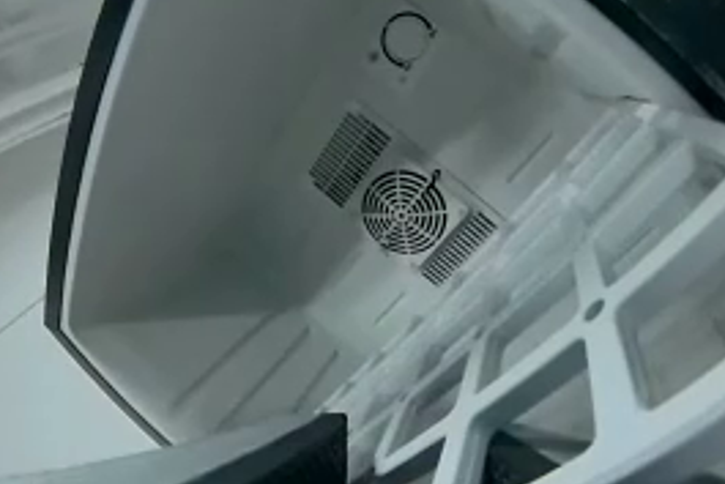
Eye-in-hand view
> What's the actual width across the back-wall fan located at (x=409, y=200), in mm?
Approx. 80 millimeters
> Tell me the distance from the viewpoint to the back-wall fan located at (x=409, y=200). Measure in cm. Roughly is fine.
Approx. 37 centimeters
